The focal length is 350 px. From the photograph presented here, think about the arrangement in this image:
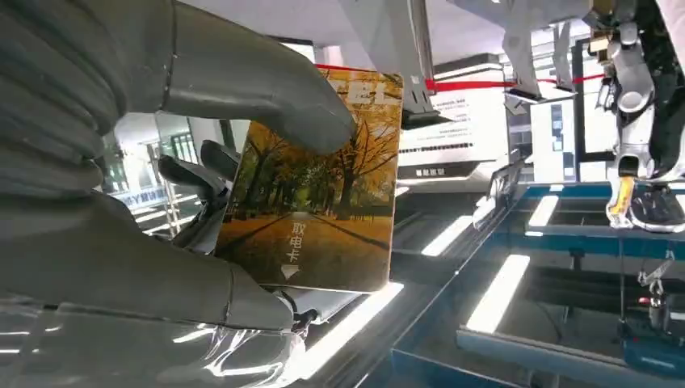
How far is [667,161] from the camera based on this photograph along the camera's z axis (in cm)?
149.2

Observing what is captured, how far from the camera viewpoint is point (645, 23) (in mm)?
1452

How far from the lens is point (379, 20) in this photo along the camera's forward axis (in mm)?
1219

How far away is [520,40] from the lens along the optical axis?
9.775ft

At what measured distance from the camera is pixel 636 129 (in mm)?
1428

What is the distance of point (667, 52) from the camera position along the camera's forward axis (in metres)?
1.456

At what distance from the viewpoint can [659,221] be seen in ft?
5.340

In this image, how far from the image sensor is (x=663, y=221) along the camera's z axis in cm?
161.5
